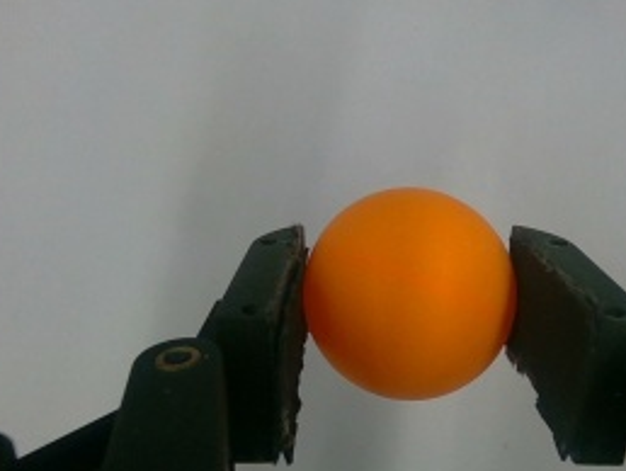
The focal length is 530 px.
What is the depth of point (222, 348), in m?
0.071
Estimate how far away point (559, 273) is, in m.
0.075
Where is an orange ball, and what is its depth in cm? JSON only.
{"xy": [408, 277], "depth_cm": 7.6}
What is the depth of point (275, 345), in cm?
7.3
